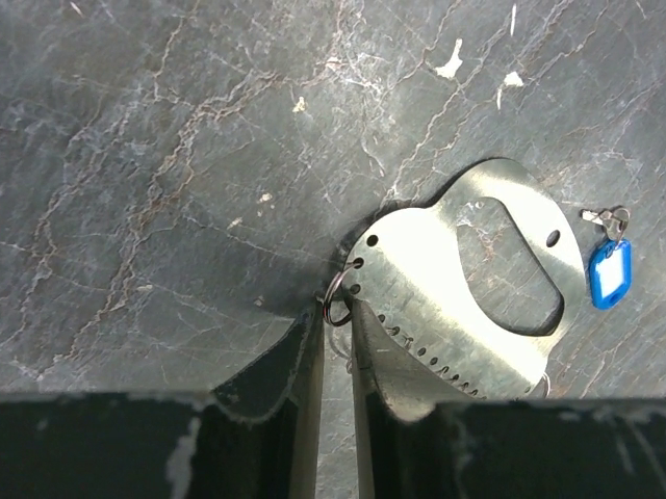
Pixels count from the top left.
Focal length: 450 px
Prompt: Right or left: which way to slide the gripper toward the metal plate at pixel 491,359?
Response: Right

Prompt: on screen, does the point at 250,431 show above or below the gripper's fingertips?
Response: Below

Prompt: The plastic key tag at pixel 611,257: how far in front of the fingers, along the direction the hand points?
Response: 4.7 centimeters

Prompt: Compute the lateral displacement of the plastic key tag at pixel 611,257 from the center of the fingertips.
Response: Right: 12.6 centimeters

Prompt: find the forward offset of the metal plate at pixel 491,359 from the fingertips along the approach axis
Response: 1.0 centimeters

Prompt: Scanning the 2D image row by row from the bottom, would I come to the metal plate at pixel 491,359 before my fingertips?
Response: Yes

